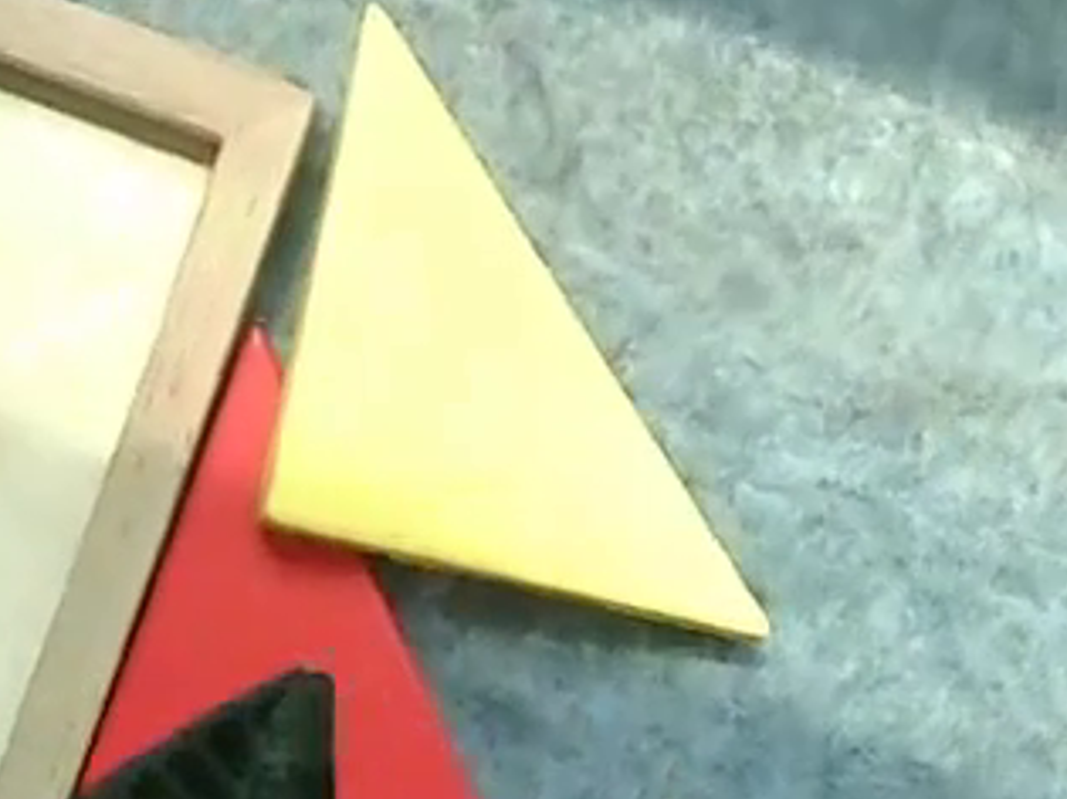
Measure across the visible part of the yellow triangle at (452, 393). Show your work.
Actual size ≈ 4.7 cm
Edges: (266, 510), (576, 316)
Size in the image = √((576 − 266)² + (510 − 316)²) = 366 px
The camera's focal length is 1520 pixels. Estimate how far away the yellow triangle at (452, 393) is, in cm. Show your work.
Distance from the camera = focal length × actual size ÷ size in the image = 1520 × 4.7 ÷ 366 = 19.5 cm
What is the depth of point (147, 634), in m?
0.193
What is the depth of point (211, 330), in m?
0.194
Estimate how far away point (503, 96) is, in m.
0.207
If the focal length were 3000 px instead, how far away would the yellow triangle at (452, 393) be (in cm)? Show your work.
Distance from the camera = focal length × actual size ÷ size in the image = 3000 × 4.7 ÷ 366 = 38.5 cm
